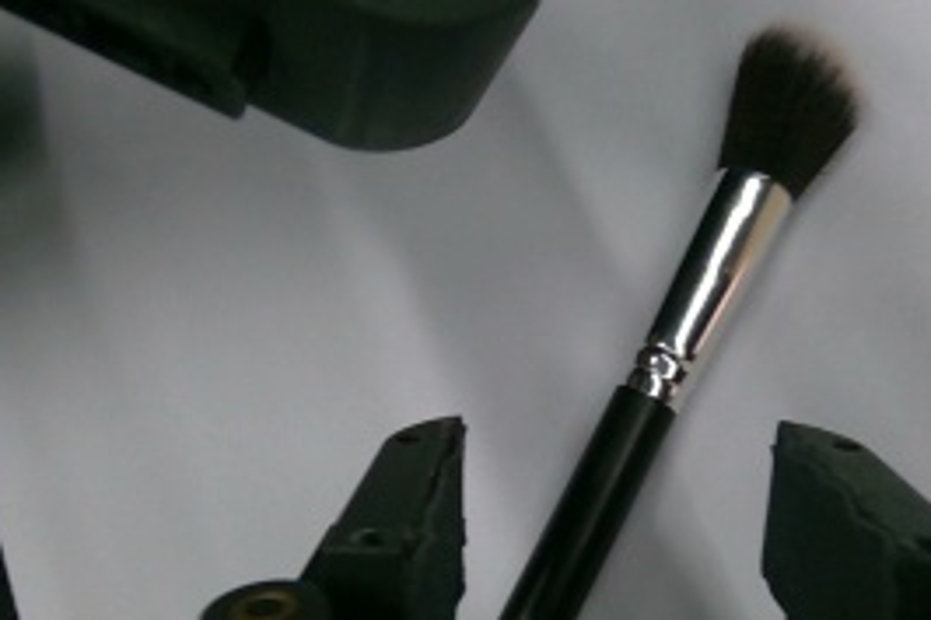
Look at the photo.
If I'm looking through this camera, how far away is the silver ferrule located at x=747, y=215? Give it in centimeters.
14.6cm

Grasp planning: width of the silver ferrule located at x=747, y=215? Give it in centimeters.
1.3cm

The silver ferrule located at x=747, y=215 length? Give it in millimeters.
49mm

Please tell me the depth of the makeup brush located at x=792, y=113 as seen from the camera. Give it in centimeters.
15.0cm

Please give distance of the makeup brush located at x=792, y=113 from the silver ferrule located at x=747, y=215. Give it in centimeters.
2.4cm

